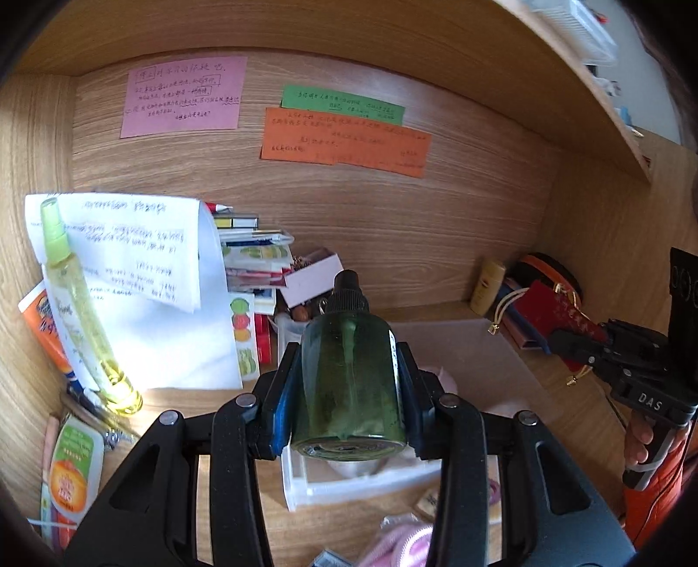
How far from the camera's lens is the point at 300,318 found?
0.933ft

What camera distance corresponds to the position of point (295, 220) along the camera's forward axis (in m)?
0.319

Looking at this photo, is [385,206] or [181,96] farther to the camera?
[385,206]

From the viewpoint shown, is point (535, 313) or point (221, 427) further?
point (535, 313)

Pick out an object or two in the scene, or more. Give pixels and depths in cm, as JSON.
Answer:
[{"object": "orange note", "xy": [345, 142], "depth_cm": 28.4}, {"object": "pink note", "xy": [183, 97], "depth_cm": 19.6}, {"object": "dark green spray bottle", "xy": [351, 380], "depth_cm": 8.4}, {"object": "green note", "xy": [343, 105], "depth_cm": 25.7}, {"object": "wooden back panel", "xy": [393, 218], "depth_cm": 35.7}]

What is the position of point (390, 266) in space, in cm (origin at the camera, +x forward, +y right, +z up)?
(39.6, 6.1, 2.4)

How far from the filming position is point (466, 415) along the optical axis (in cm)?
6.9

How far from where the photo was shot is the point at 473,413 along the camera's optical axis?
6.9cm

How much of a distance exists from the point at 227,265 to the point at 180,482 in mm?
179

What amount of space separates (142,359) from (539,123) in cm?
58.2

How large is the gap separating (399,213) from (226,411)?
1.095 ft

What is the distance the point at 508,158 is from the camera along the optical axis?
352 millimetres

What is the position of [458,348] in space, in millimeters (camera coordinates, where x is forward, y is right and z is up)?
(321, 141, -86)

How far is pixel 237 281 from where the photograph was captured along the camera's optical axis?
0.699 ft

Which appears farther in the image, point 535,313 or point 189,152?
point 189,152

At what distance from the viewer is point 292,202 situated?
30.6 cm

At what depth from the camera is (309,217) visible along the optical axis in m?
0.323
